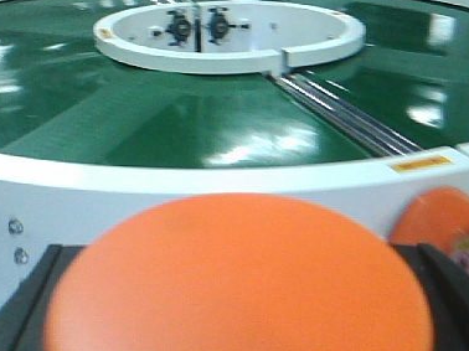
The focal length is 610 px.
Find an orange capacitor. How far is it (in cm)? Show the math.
Location: (240, 313)
Edges: (46, 318), (431, 318)
Size in pixels = 431 - 46 = 385 px
Actual size ~ 5.3 cm
Depth = focal length * actual size / size in pixels = 610 * 5.3 / 385 = 8.4 cm
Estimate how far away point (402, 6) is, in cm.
185.2
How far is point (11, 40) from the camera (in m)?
1.421
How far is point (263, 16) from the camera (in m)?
1.676
